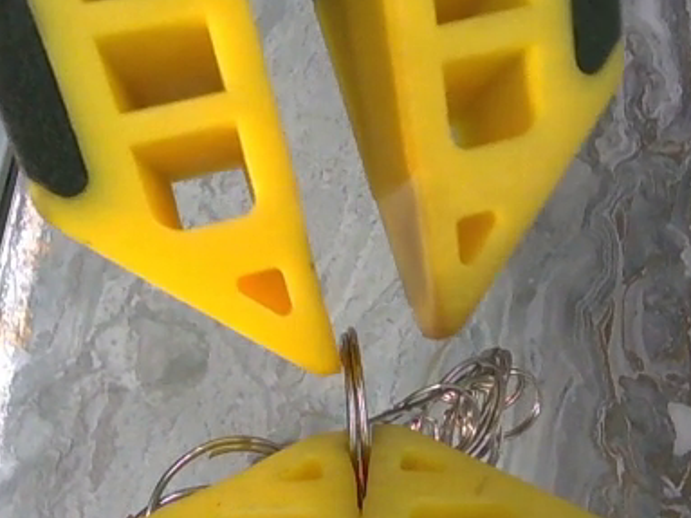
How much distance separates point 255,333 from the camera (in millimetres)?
79

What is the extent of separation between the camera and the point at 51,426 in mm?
268

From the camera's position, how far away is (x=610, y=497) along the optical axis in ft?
0.955

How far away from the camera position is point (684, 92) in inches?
14.40

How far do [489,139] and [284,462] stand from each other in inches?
1.82

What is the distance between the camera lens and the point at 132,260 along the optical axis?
0.073 metres

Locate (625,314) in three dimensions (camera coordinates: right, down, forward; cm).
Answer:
(12.6, 2.5, 31.8)

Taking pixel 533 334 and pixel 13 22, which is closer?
pixel 13 22

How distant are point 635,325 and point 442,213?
27.0cm

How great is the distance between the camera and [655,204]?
0.340m

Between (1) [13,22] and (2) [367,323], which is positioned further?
(2) [367,323]

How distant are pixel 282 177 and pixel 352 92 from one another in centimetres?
3.3

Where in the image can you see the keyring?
(354,390)

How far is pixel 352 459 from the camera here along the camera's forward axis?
0.084 m

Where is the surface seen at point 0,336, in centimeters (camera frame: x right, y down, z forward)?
(-13.3, 3.0, 27.5)

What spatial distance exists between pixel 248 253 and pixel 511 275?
25.5 centimetres

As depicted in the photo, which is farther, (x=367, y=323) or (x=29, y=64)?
(x=367, y=323)

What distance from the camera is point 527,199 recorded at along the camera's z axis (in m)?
0.080
